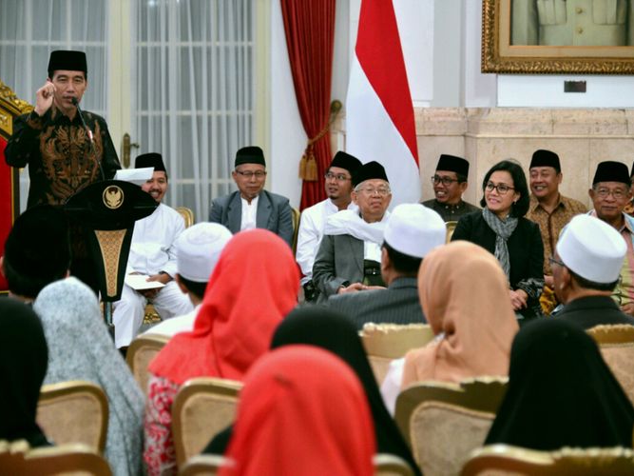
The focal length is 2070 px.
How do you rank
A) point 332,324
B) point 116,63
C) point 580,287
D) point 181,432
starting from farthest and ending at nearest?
point 116,63 > point 580,287 > point 181,432 > point 332,324

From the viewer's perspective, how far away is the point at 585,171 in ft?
43.2

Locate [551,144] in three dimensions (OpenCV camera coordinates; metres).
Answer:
(1.49, -0.60, 13.18)

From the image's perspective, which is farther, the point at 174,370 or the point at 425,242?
the point at 425,242

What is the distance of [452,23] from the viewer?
49.0ft

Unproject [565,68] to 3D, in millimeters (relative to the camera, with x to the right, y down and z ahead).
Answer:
(1622, -1109, 13528)

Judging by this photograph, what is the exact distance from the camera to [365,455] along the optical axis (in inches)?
101

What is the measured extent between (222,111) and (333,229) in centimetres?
609

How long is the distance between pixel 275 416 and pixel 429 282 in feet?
7.80

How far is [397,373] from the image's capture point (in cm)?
494

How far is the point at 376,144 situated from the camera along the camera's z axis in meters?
12.6

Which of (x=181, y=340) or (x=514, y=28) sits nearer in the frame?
(x=181, y=340)

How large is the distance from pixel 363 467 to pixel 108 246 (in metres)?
5.79

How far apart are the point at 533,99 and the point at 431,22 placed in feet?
3.51

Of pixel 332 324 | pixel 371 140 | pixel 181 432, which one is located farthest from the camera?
pixel 371 140

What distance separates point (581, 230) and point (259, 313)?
1680mm

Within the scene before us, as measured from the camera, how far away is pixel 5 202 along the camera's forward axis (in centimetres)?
1161

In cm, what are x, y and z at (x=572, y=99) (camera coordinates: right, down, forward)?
(168, -91, 1363)

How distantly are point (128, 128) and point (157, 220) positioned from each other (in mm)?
4446

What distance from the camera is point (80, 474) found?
3.65 meters

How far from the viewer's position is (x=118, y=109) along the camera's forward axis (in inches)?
618

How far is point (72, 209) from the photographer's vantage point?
8.17 m

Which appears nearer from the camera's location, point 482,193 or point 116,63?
point 482,193
